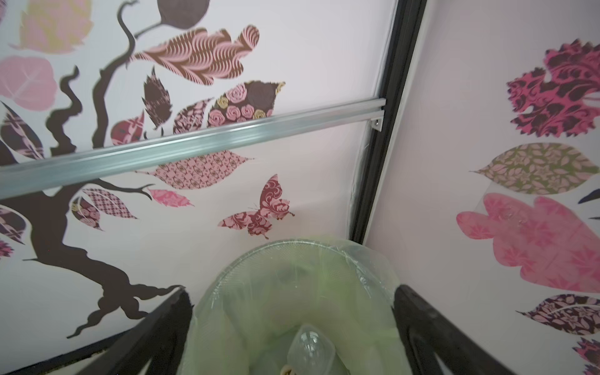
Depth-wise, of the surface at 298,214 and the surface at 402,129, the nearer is the surface at 402,129.
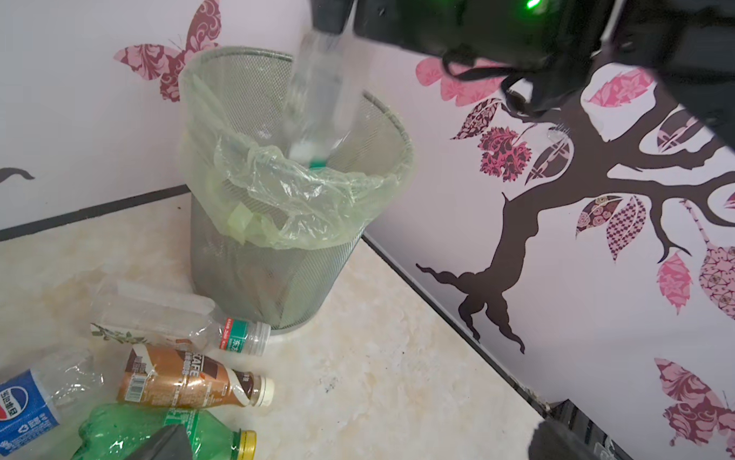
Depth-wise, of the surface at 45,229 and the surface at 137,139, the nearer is the surface at 45,229.
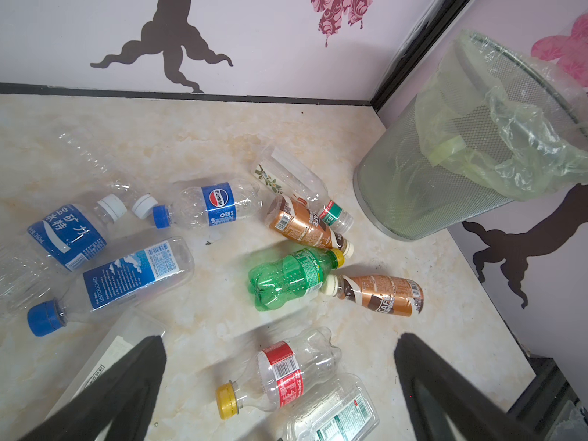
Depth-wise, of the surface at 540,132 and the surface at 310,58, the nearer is the surface at 540,132.
